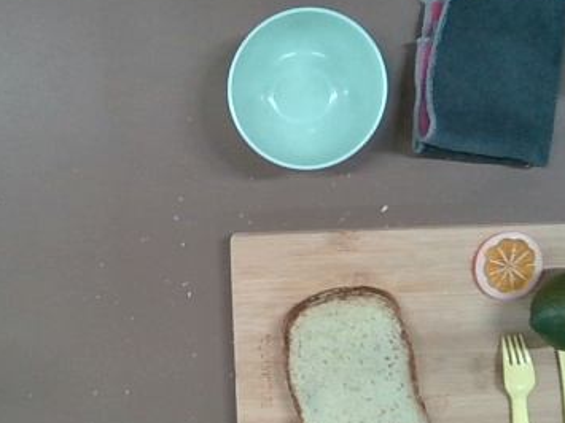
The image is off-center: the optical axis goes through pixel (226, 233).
Query: What is the position of the orange slice in mm, measured from the camera along the axes x right, y down, z forward?
Result: (233, 24, 510)
